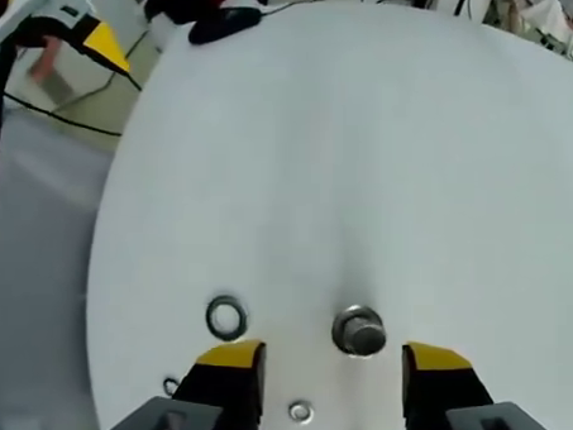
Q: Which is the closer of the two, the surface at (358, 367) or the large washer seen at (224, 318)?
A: the surface at (358, 367)
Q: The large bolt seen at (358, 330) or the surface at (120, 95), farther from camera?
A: the surface at (120, 95)
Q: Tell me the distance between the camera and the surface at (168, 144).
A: 0.258 m
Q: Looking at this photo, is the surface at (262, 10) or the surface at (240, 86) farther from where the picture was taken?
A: the surface at (262, 10)
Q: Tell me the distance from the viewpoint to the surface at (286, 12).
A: 0.324 m
